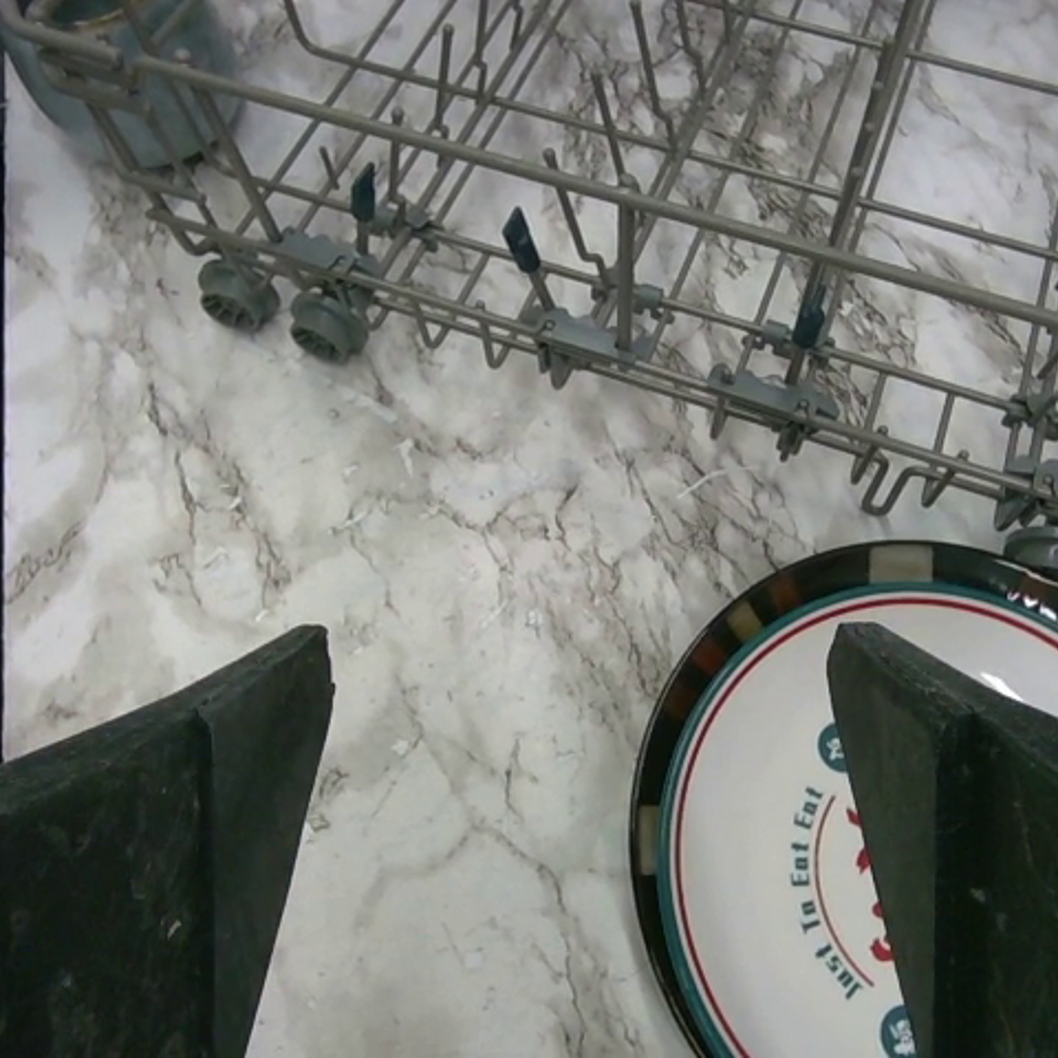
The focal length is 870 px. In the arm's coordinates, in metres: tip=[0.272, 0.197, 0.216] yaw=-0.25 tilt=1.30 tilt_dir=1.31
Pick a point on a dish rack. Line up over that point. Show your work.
Dish rack: pixel (424, 175)
Going straight down, the gripper lands at: (581, 795)
Gap right in the image ≈ -0.084 m
Gap up in the image ≈ 0.313 m
Image right, in the arm's axes = (cos(yaw), sin(yaw)) = (cos(-0.25), sin(-0.25)) = (0.969, -0.247)
Image up, in the arm's axes = (-sin(yaw), cos(yaw)) = (0.247, 0.969)
Move = gap right × image right + gap up × image up = -0.084 × (0.969, -0.247) + 0.313 × (0.247, 0.969) = (-0.004, 0.324) m
Goal = tip + move = (0.272, 0.197) + (-0.004, 0.324) = (0.268, 0.521) m
Length of the move = √((-0.004)² + 0.324²) = 0.324 m
Already lined up (within 0.02 m)? 0.324 ≥ 0.02, so no
